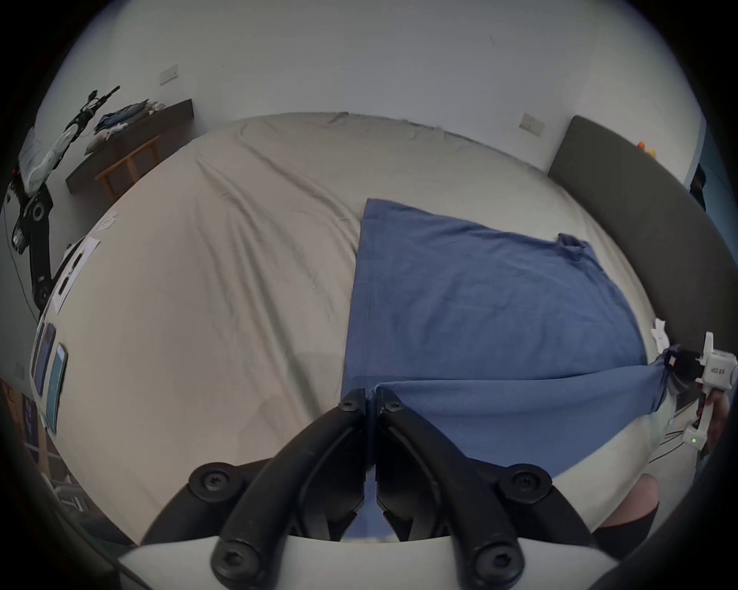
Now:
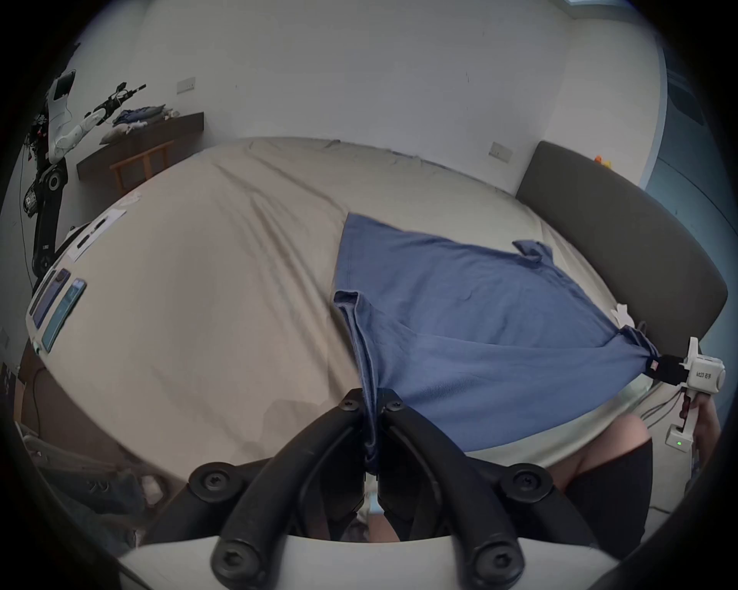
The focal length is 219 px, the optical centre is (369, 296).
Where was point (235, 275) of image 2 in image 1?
[200, 365]
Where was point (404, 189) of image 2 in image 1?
[430, 175]
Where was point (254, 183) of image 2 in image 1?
[233, 186]
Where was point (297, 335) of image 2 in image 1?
hidden
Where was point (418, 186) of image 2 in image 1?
[446, 169]
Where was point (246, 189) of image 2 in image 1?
[223, 196]
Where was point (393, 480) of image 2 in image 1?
on the gripper
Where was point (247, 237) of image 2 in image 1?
[213, 288]
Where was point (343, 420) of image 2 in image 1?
on the gripper
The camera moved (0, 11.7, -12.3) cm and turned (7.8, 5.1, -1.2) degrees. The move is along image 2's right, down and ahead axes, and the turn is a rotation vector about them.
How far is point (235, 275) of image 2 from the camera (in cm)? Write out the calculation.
Same point in image 1: (200, 365)
Lens distortion: too large to triangulate
Depth by eye ≈ 26.8 cm
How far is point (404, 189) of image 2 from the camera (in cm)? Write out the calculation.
Same point in image 1: (430, 175)
Lens distortion: too large to triangulate
Depth by eye ≈ 63.8 cm
